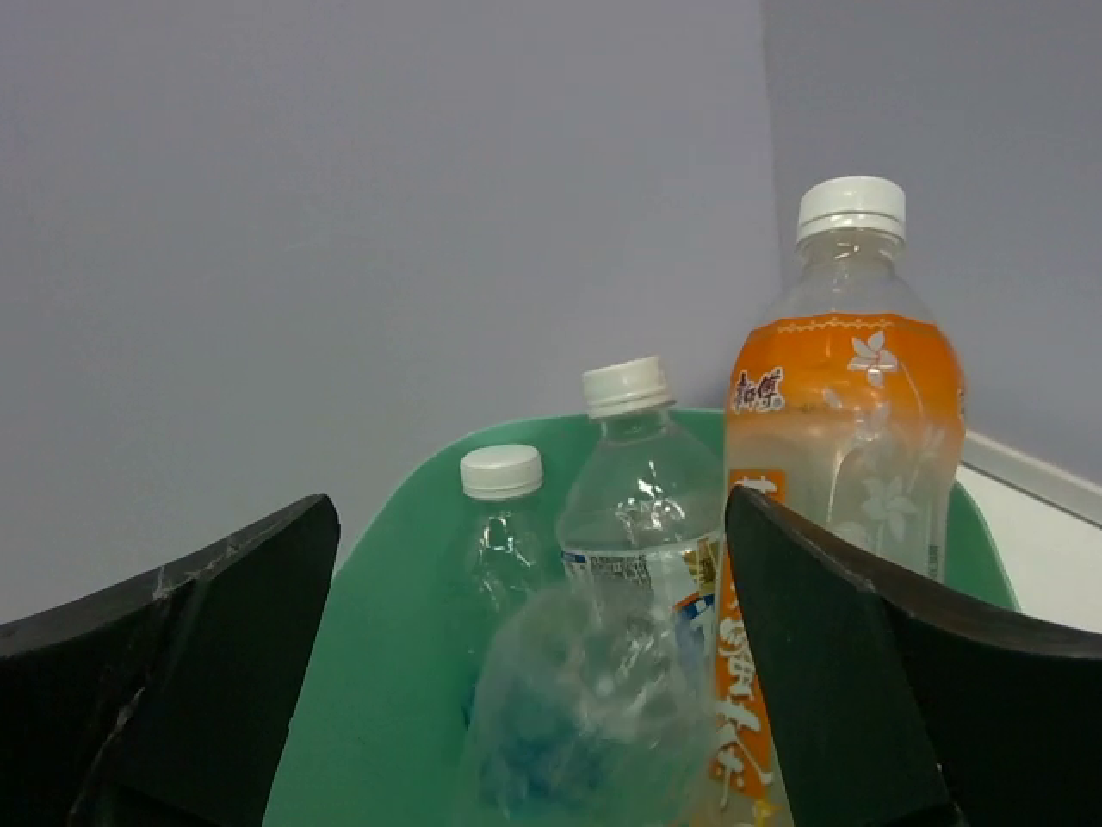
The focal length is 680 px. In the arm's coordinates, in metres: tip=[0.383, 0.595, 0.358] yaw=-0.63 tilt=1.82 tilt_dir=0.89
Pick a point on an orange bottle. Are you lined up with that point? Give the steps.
Orange bottle: pixel (844, 433)
Going straight down, the gripper lands at: (624, 770)
Error right in the picture ≈ 0.074 m
Error up in the picture ≈ 0.022 m
Picture right, in the arm's axes = (cos(yaw), sin(yaw)) = (cos(-0.63), sin(-0.63)) = (0.808, -0.589)
Picture up, in the arm's axes = (-sin(yaw), cos(yaw)) = (0.589, 0.808)
Move = error right * picture right + error up * picture up = 0.074 * (0.808, -0.589) + 0.022 * (0.589, 0.808) = (0.073, -0.026) m
Goal = tip + move = (0.383, 0.595) + (0.073, -0.026) = (0.456, 0.569) m
Distance to move = sqrt(0.073^2 + (-0.026)^2) = 0.077 m
Lined up (within 0.02 m)? 0.077 >= 0.02, so no
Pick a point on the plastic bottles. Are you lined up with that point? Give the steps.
Plastic bottles: pixel (641, 491)
Going straight down, the gripper lands at: (624, 770)
Error right in the picture ≈ 0.021 m
Error up in the picture ≈ 0.061 m
Picture right, in the arm's axes = (cos(yaw), sin(yaw)) = (cos(-0.63), sin(-0.63)) = (0.808, -0.589)
Picture up, in the arm's axes = (-sin(yaw), cos(yaw)) = (0.589, 0.808)
Move = error right * picture right + error up * picture up = 0.021 * (0.808, -0.589) + 0.061 * (0.589, 0.808) = (0.053, 0.037) m
Goal = tip + move = (0.383, 0.595) + (0.053, 0.037) = (0.436, 0.632) m
Distance to move = sqrt(0.053^2 + 0.037^2) = 0.065 m
Lined up (within 0.02 m)? 0.065 >= 0.02, so no
